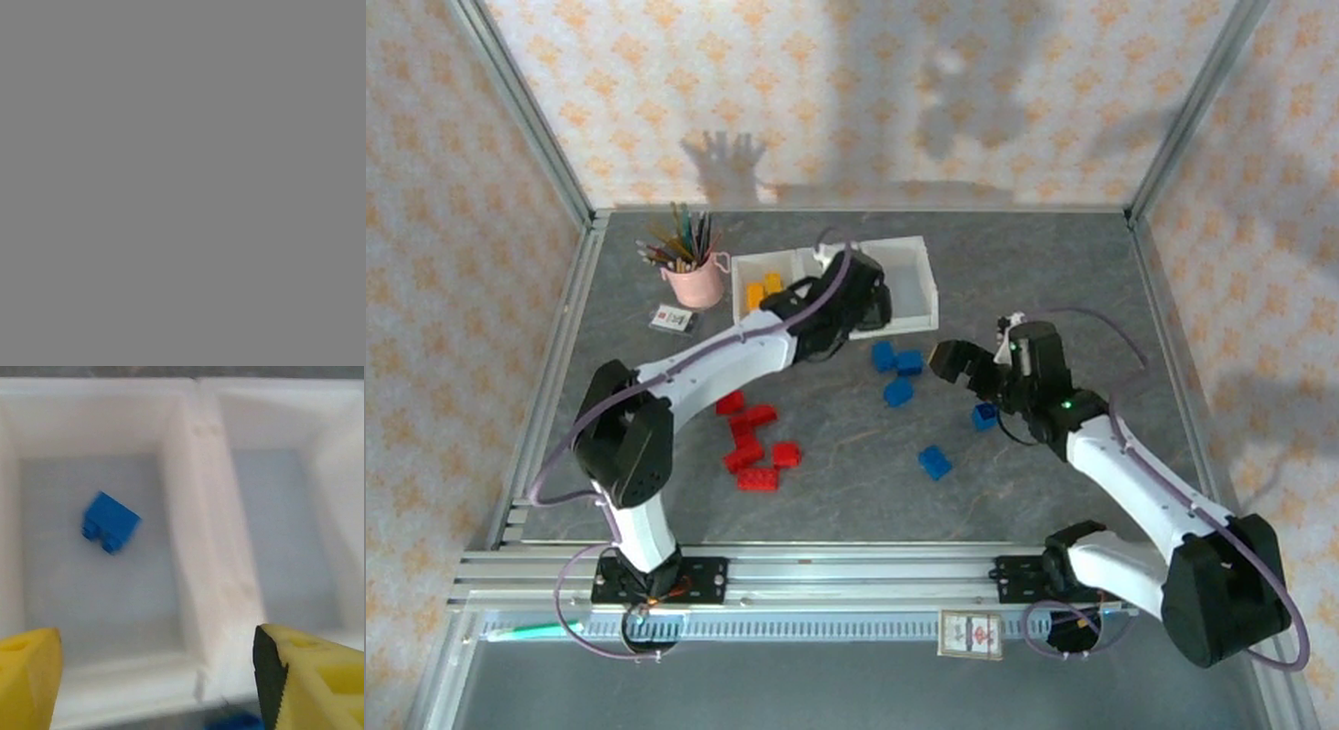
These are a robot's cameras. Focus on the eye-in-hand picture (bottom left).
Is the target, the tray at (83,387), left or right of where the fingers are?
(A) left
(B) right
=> (A)
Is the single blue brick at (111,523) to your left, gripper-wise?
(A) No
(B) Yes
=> (B)
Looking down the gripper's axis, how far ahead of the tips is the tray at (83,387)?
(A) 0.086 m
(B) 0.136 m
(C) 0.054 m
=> (B)
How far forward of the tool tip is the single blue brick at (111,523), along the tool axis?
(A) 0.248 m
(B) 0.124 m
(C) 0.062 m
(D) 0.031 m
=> (B)
